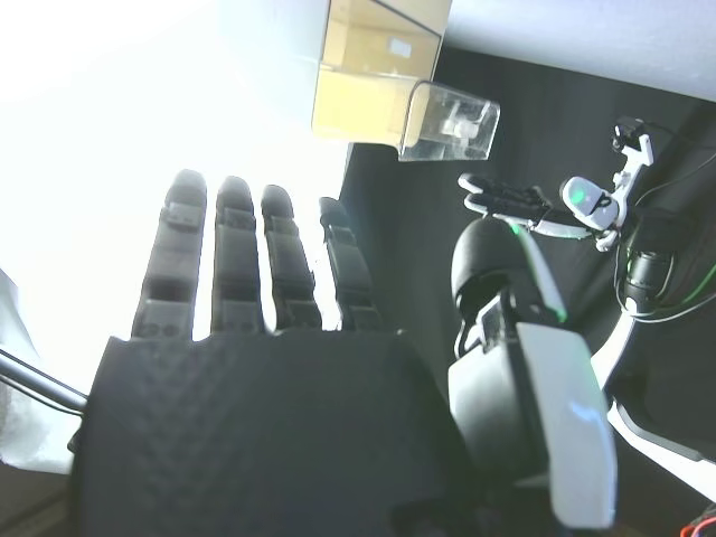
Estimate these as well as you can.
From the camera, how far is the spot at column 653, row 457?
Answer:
44.3 centimeters.
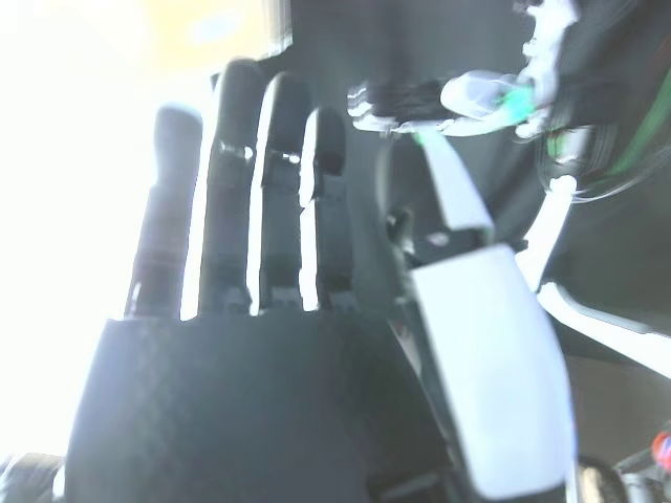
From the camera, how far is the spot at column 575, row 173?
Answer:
39.6 centimeters.
